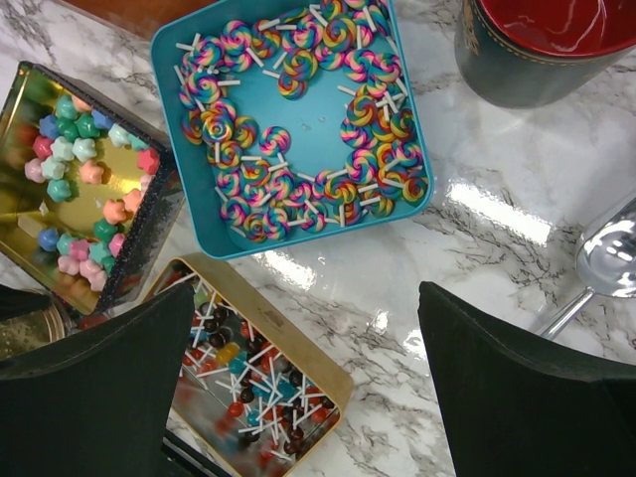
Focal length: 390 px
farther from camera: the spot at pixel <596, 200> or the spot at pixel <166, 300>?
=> The spot at pixel <596, 200> lies farther out.
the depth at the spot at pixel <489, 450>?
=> It's about 8.6 centimeters away.
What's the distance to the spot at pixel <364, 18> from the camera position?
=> 29.6 centimeters from the camera.
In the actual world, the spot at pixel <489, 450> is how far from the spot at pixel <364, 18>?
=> It's about 30.1 centimeters.
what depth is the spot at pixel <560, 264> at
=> Roughly 29.2 centimeters.
